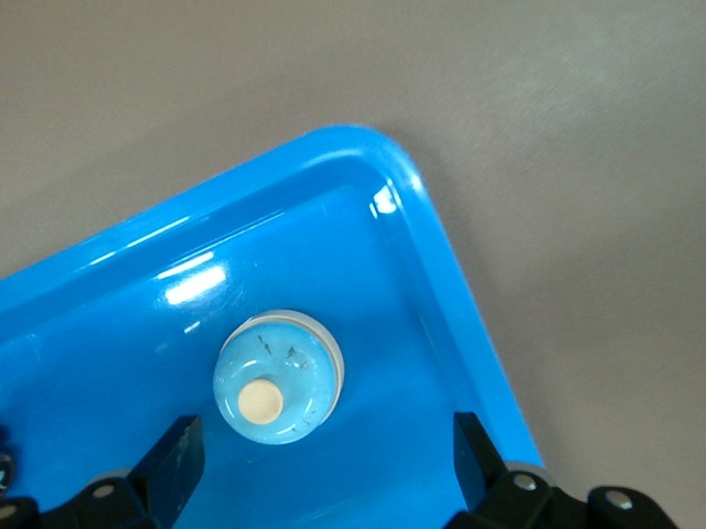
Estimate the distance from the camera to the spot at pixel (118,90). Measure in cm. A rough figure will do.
23cm
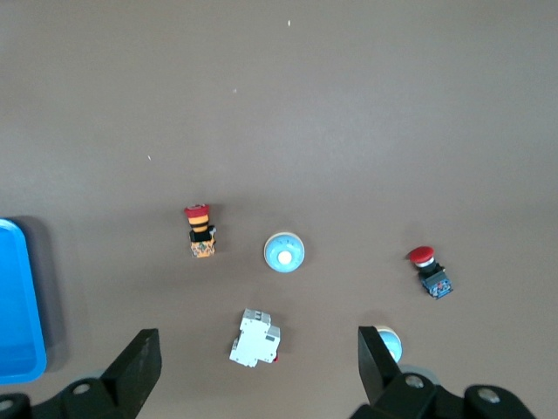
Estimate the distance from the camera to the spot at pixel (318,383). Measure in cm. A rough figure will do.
57cm
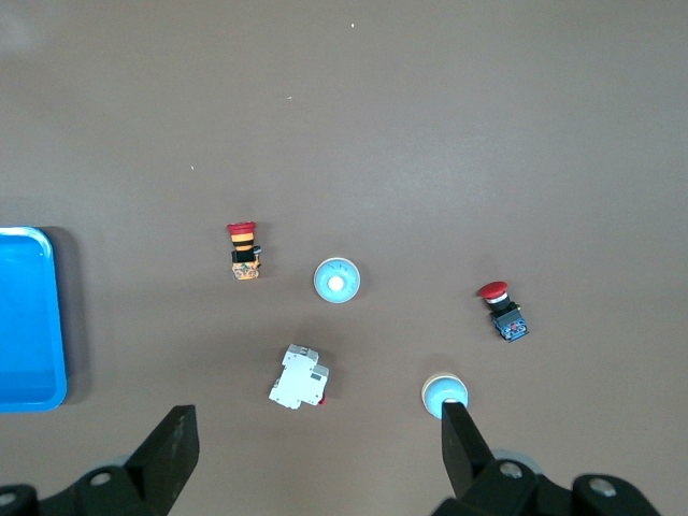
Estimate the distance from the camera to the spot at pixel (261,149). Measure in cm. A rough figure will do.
58cm
